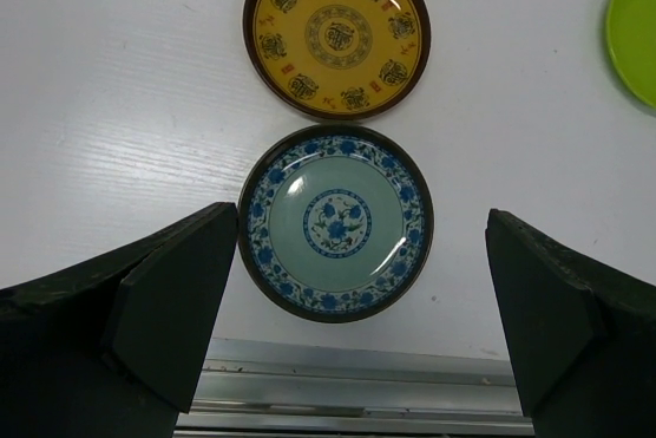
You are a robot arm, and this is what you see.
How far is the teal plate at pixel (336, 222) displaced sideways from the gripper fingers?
About 2.7 cm to the left, I think.

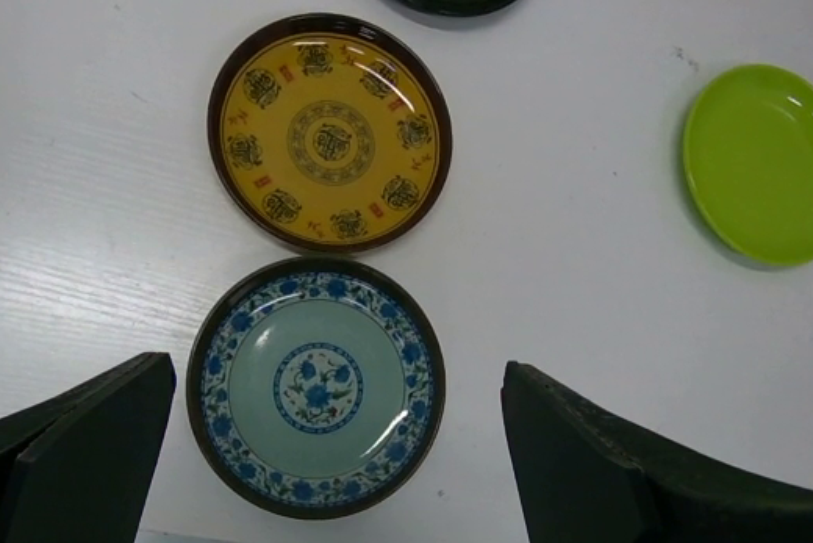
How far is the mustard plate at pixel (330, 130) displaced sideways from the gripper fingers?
About 1.3 cm to the left, I think.

